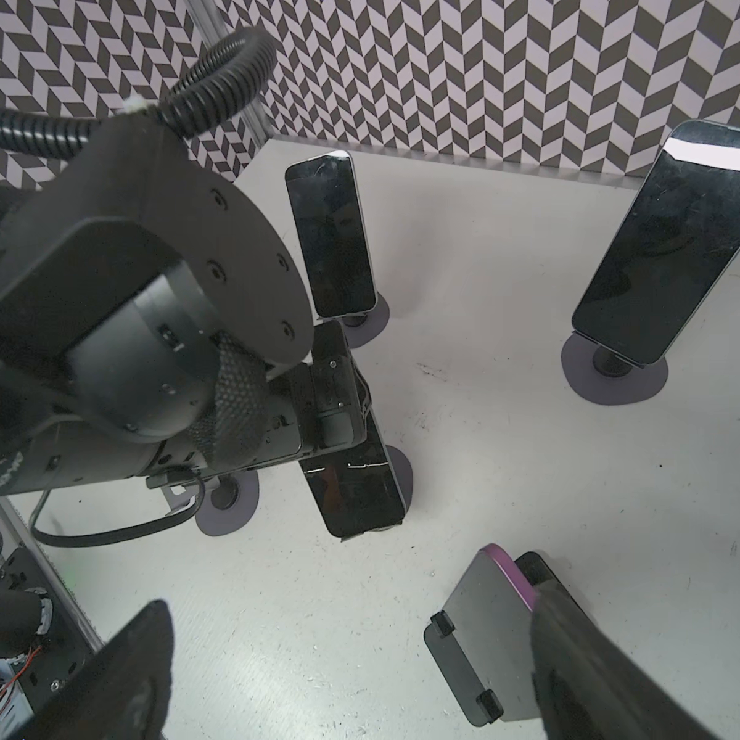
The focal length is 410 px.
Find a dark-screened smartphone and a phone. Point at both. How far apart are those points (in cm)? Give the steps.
Dark-screened smartphone: at (350, 476), depth ~ 31.2 cm
Phone: at (720, 173), depth ~ 26.0 cm
Difference in the image plane ~ 30.0 cm
Depth difference = 31.2 - 26.0 = 5.2 cm
Distance = sqrt(difference in the image plane**2 + depth difference**2) = sqrt(30.0**2 + 5.2**2) = 30.4 cm
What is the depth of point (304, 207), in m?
0.42
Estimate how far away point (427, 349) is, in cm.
45.9
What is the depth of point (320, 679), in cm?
35.4
